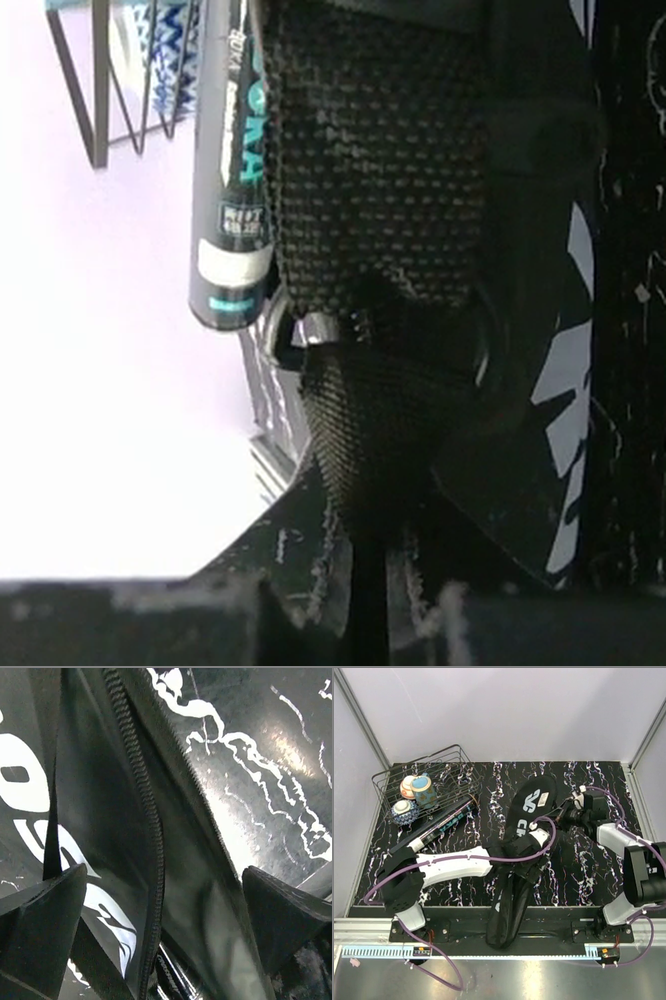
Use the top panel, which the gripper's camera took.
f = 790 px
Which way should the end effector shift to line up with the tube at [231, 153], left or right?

Pretty sure it's left.

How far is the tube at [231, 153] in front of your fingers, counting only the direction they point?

32.3 centimeters or so.

